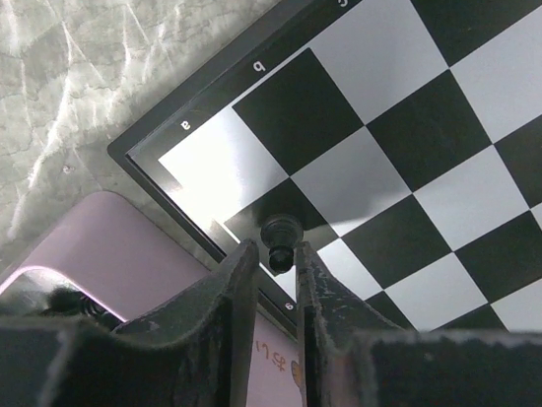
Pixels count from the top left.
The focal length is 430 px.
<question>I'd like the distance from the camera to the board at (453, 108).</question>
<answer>14.0 centimeters.</answer>
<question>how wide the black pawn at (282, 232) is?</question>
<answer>1.3 centimeters.</answer>
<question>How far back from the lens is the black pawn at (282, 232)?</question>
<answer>15.4 centimeters.</answer>
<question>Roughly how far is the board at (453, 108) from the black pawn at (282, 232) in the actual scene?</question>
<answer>7.2 centimeters.</answer>
